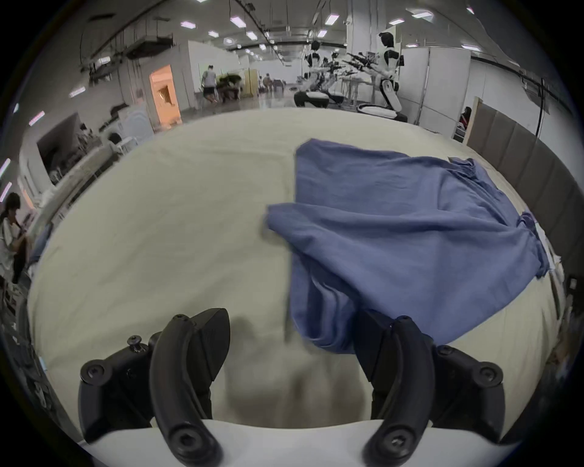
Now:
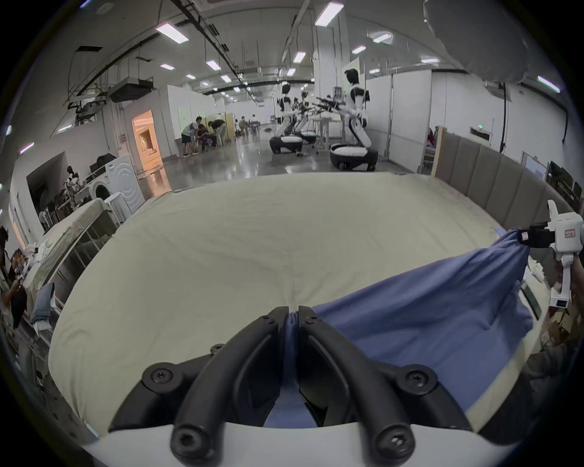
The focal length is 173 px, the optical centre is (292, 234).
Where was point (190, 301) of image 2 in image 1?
[165, 192]
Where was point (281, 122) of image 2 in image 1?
[308, 77]
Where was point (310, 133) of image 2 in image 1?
[338, 93]
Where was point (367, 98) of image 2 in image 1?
[401, 63]
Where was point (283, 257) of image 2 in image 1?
[295, 152]
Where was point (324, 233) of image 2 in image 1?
[350, 142]
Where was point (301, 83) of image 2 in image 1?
[333, 46]
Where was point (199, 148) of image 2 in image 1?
[220, 101]
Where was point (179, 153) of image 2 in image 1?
[198, 105]
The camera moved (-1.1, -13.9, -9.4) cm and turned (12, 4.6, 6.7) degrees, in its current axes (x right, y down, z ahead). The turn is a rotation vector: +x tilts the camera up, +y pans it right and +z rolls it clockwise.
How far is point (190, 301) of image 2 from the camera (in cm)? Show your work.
Same point in image 1: (165, 192)
Lens distortion: too large to triangulate
Depth ≈ 30.9 cm
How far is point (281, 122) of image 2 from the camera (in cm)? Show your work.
Same point in image 1: (308, 77)
Lens distortion: too large to triangulate
Depth ≈ 326.0 cm
